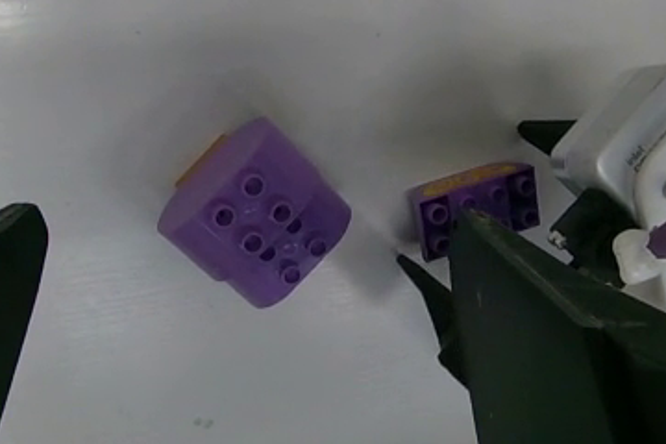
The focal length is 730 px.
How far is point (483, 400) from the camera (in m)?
0.12
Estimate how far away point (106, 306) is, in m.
0.32
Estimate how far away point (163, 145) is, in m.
0.31
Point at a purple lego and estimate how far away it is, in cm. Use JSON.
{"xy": [254, 211], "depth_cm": 27.8}
